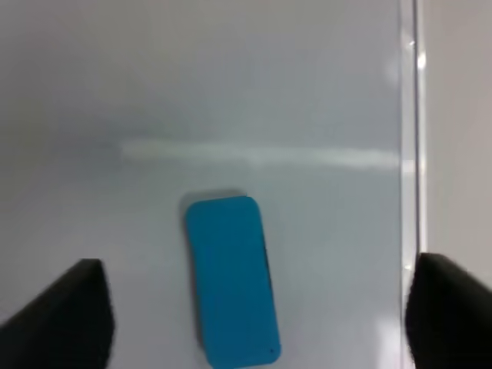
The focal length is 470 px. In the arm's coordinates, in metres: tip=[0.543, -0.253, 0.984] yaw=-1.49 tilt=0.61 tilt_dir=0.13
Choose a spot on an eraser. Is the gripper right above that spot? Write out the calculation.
Eraser: pixel (231, 280)
Going straight down, the gripper lands at: (252, 291)
Offset right in the image ≈ -0.014 m
Offset up in the image ≈ 0.006 m
Image right, in the arm's axes = (cos(yaw), sin(yaw)) = (cos(-1.49), sin(-1.49)) = (0.081, -0.997)
Image up, in the arm's axes = (-sin(yaw), cos(yaw)) = (0.997, 0.081)
Move = offset right · image right + offset up · image up = -0.014 · (0.081, -0.997) + 0.006 · (0.997, 0.081) = (0.005, 0.014) m
Goal = tip + move = (0.543, -0.253) + (0.005, 0.014) = (0.548, -0.239) m
Distance to move = √(0.005² + 0.014²) = 0.015 m
Lined up (within 0.02 m)? 0.015 < 0.02, so yes
